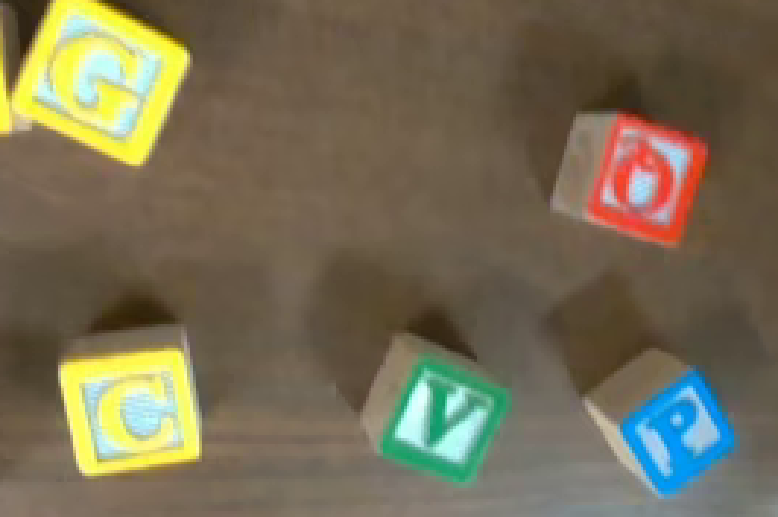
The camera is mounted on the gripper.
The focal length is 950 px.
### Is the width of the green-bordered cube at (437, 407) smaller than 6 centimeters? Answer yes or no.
yes

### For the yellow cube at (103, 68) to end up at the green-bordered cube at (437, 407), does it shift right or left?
right

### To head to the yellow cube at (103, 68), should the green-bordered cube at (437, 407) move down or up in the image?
up

